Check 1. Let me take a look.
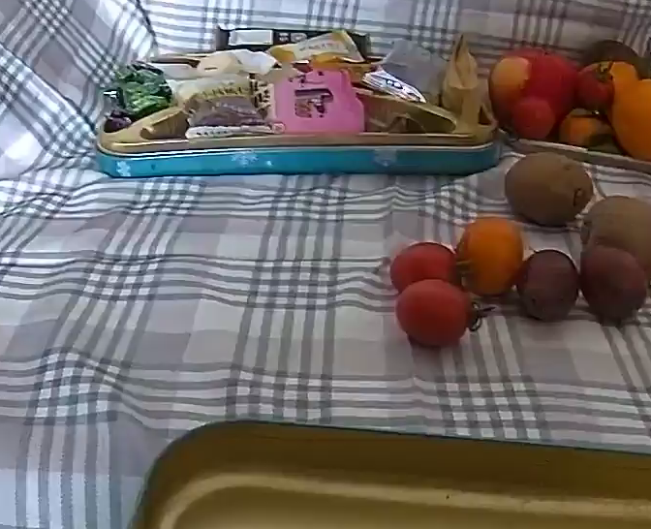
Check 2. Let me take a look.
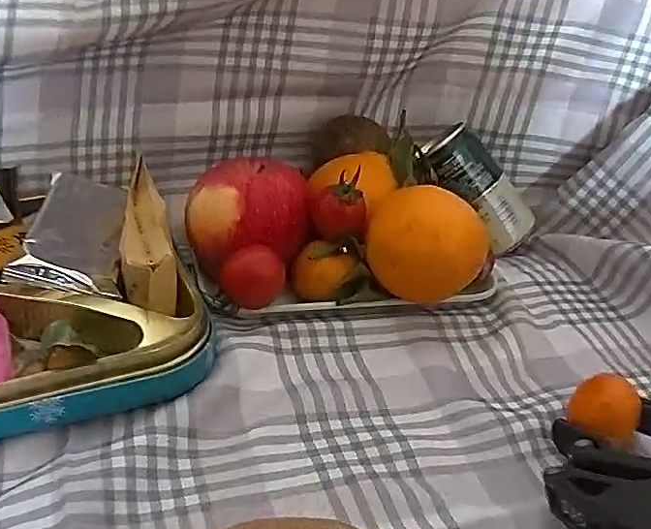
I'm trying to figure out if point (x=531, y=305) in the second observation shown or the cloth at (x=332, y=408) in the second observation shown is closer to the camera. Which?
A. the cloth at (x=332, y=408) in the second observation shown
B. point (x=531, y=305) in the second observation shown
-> A
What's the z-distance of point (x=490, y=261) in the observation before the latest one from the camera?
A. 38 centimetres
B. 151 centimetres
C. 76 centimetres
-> A
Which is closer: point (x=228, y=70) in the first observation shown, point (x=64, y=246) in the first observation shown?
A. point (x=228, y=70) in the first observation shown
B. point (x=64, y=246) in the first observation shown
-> B
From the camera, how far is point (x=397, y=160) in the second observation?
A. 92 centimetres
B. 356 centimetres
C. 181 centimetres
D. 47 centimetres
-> D
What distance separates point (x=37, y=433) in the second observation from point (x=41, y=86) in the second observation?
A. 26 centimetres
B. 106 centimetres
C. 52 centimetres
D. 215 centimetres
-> A
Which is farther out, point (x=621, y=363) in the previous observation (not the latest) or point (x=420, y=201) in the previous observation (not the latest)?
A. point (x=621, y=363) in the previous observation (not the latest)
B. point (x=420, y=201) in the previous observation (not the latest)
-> B
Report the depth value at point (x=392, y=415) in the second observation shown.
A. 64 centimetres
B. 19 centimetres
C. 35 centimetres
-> C
